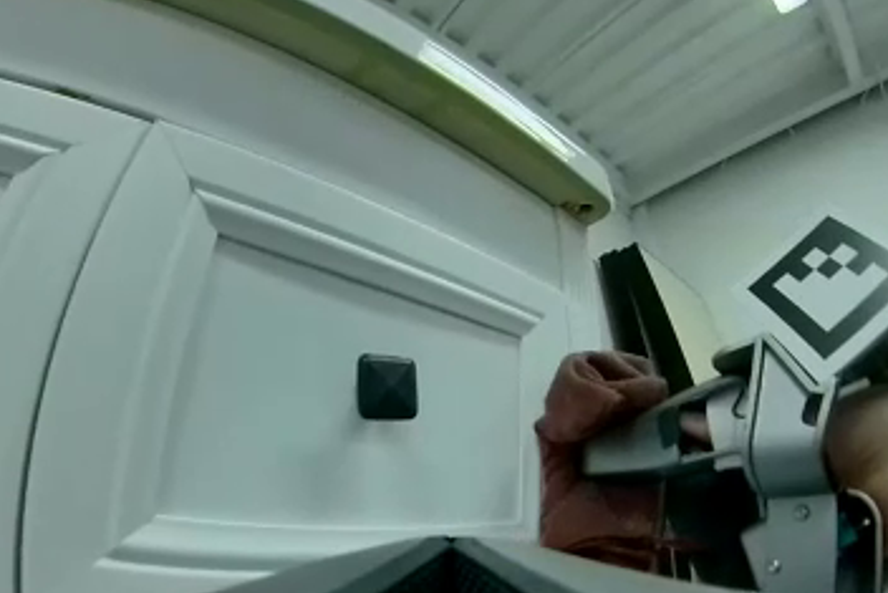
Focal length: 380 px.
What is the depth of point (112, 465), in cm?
11.2
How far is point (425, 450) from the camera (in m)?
0.198
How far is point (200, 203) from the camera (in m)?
0.153
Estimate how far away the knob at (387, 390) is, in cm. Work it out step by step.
Real size ~ 3.0 cm
Endpoints: (387, 357), (387, 420)
Size in pixels = 420 - 357 = 63 px
Distance = focal length * real size / size in pixels = 380 * 3.0 / 63 = 18.1 cm
